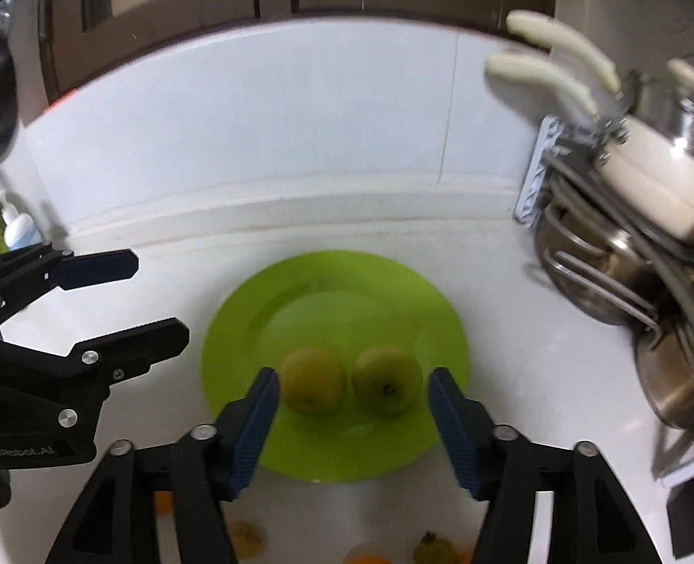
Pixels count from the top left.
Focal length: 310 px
Identify whichever of the spot at pixel (593, 375) and the spot at pixel (325, 125) lies farther from the camera.
The spot at pixel (325, 125)
is the spot at pixel (581, 371) more distant from the lens than the spot at pixel (400, 71)
No
How far back from the lens is the spot at pixel (279, 100)?
28.0 cm
In three-dimensional space, how far apart are the spot at pixel (594, 435) and the spot at pixel (279, 100)?
45.4 cm
